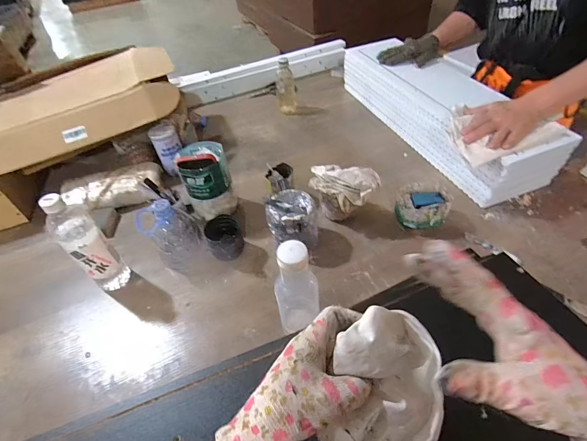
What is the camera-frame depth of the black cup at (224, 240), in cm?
66.2
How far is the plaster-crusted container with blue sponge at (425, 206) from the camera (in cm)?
69.1
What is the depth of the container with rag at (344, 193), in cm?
70.0
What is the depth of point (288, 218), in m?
0.610
